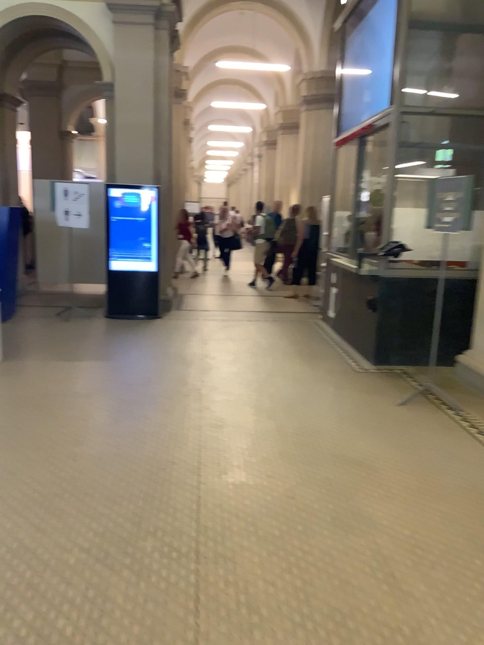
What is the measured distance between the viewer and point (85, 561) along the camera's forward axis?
89.6 inches

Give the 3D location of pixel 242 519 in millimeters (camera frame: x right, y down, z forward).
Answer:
(5, 994, 2631)

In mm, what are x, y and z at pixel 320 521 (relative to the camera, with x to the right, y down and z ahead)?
(387, 1009, 2637)

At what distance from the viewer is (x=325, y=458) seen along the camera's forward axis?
3322mm

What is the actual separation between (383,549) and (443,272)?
2.48m

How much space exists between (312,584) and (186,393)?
7.82ft

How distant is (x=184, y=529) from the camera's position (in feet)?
8.30

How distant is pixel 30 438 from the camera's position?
3.44m

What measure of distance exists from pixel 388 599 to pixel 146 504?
1236 mm

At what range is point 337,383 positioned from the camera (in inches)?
190

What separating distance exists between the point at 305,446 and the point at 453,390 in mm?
1805

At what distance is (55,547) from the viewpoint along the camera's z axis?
7.77 feet

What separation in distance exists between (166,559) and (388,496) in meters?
1.26

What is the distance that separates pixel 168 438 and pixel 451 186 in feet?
9.26

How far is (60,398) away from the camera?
13.7 feet

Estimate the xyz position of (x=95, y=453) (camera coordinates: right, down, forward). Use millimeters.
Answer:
(-880, 837, 3266)

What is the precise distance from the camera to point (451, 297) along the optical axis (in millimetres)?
4551

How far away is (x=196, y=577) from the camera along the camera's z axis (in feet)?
7.23
